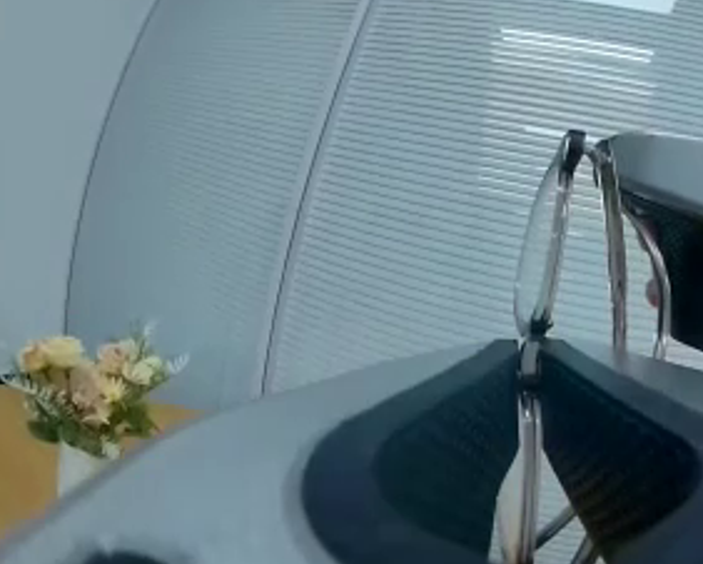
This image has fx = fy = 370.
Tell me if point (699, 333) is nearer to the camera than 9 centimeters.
no

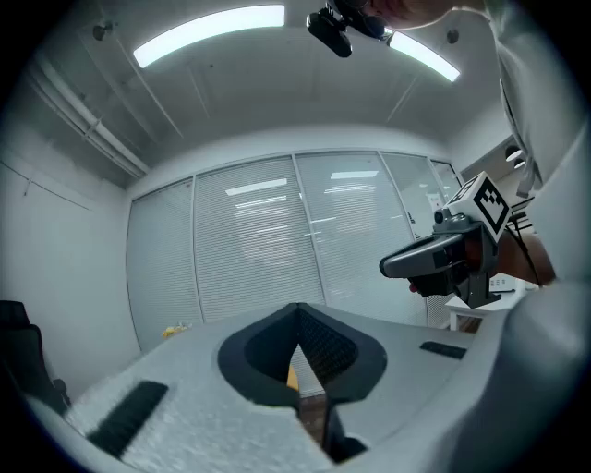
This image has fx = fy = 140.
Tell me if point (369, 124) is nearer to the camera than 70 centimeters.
no

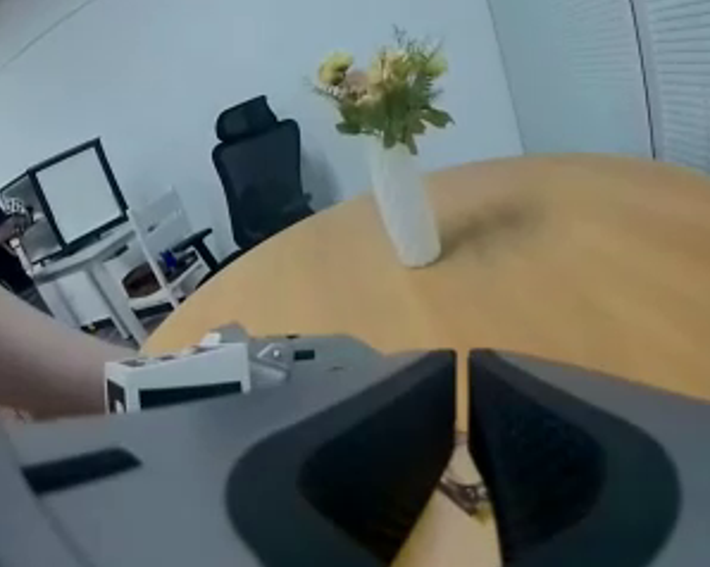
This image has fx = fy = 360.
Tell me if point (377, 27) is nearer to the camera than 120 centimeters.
no

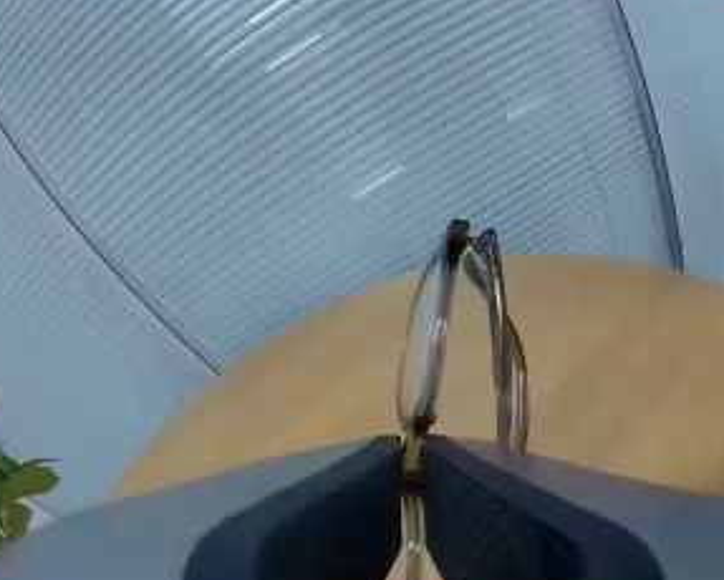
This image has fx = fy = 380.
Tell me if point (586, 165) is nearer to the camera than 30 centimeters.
no

